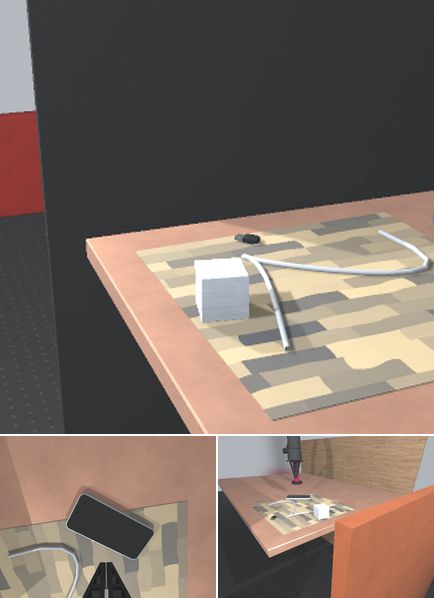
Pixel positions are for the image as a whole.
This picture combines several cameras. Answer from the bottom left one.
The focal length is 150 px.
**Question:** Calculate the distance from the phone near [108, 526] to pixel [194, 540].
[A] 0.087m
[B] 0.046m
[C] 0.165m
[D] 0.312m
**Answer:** [C] 0.165m

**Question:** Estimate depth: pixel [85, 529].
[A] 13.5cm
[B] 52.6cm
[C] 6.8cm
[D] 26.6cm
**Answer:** [D] 26.6cm

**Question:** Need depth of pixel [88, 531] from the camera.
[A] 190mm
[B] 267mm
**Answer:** [B] 267mm

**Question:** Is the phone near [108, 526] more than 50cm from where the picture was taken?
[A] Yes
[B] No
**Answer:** [B] No

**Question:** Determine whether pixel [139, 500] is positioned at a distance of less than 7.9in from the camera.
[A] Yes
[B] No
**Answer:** [B] No

